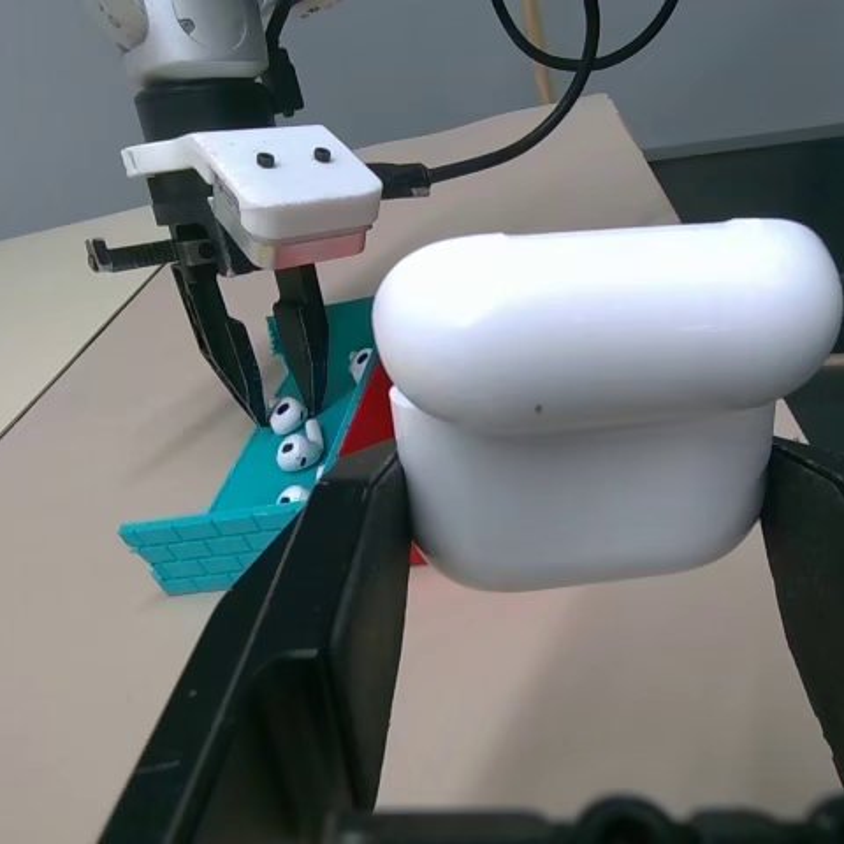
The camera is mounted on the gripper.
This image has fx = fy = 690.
Compared to 3 in, is the white case wider?
A. No B. Yes
-> A
